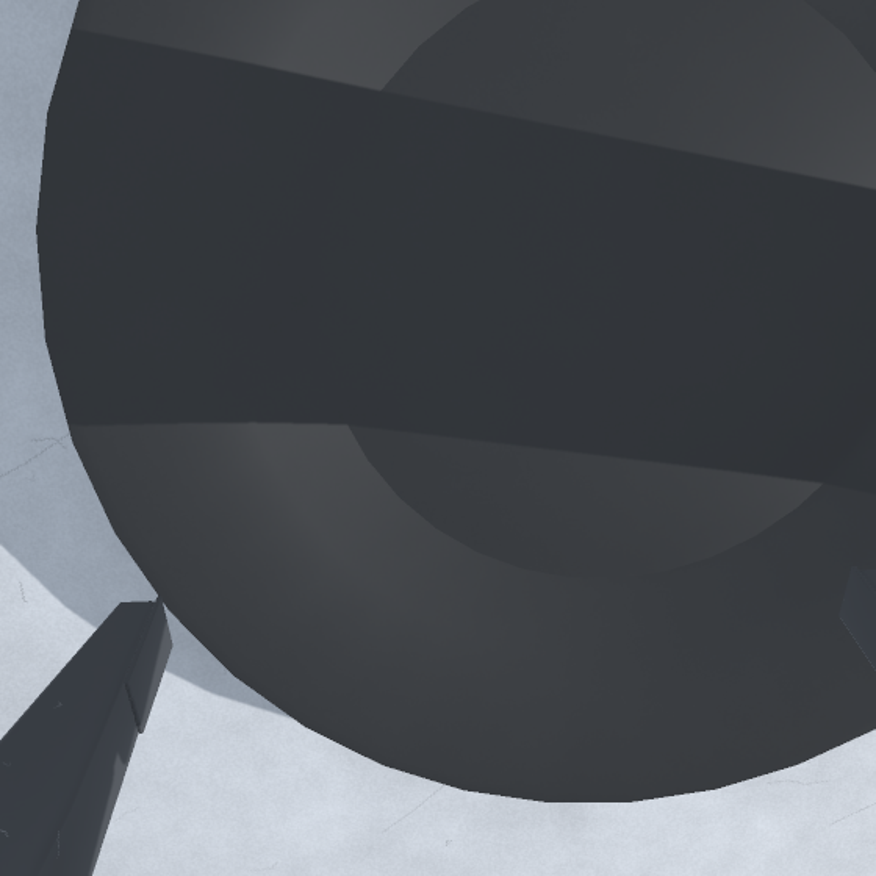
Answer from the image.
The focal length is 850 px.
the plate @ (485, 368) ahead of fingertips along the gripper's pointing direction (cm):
8.1
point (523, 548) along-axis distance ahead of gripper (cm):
7.2
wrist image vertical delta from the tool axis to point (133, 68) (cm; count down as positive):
-6.3
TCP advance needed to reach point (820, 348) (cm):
8.4
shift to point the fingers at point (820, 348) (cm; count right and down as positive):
[8.1, -0.2]
